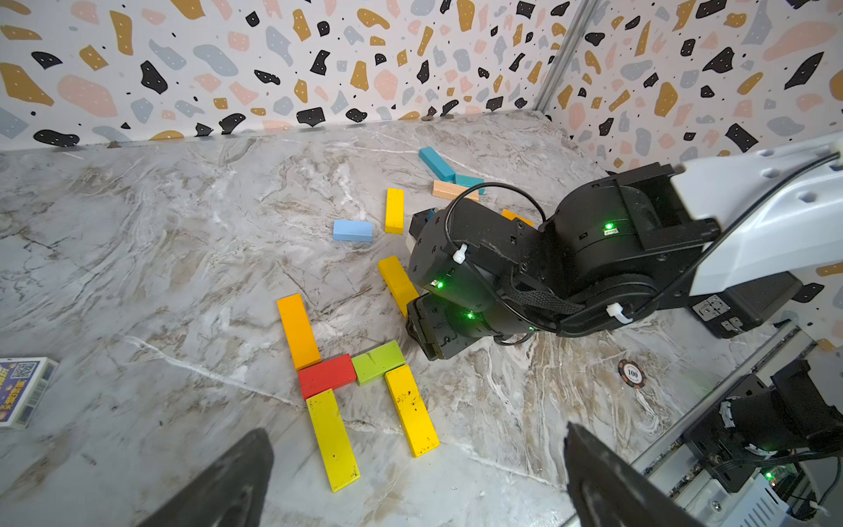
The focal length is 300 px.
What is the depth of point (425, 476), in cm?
31.4
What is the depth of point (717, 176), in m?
0.167
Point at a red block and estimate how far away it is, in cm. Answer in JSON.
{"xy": [327, 375], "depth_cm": 33.7}
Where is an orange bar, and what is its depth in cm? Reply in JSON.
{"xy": [298, 330], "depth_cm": 35.8}
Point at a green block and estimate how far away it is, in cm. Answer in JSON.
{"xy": [378, 361], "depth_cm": 35.7}
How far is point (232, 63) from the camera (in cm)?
49.4
